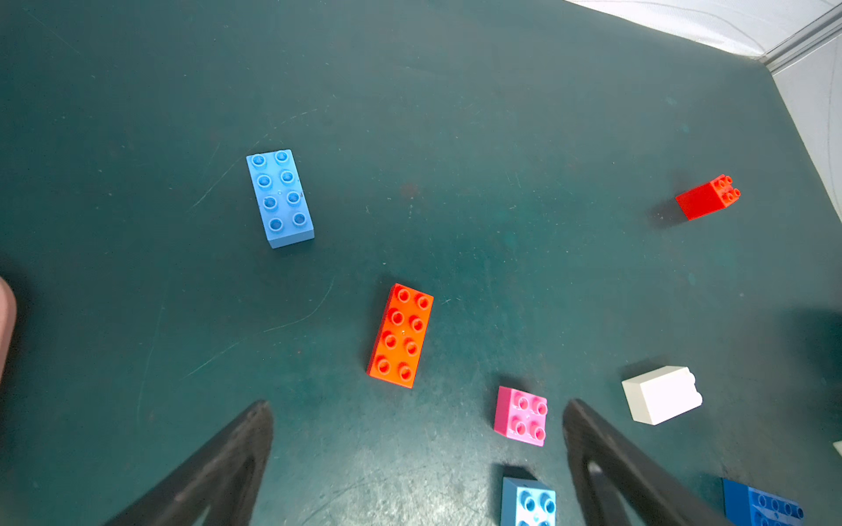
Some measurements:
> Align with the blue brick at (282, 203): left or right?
Left
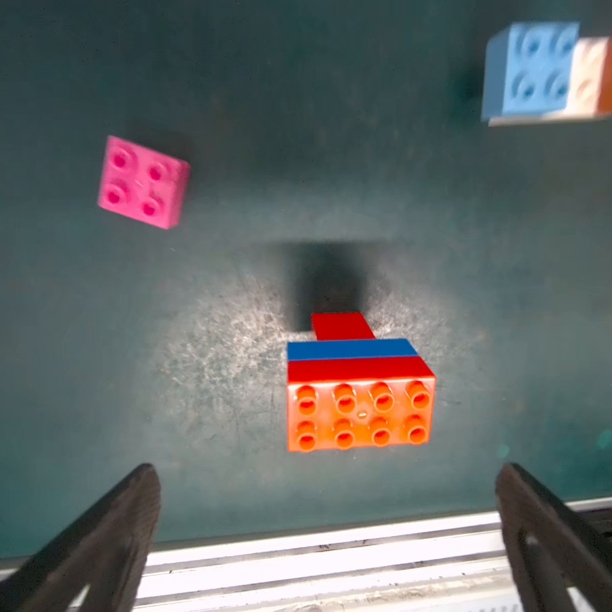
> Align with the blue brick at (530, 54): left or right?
Right
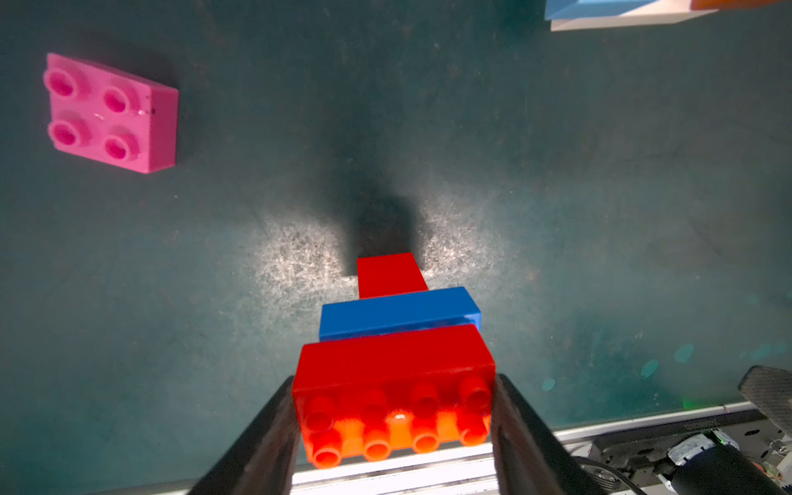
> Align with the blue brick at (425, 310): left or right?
Right
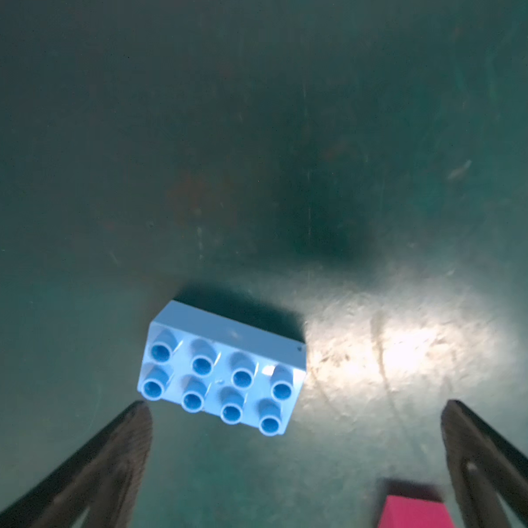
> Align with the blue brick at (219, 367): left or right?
Left
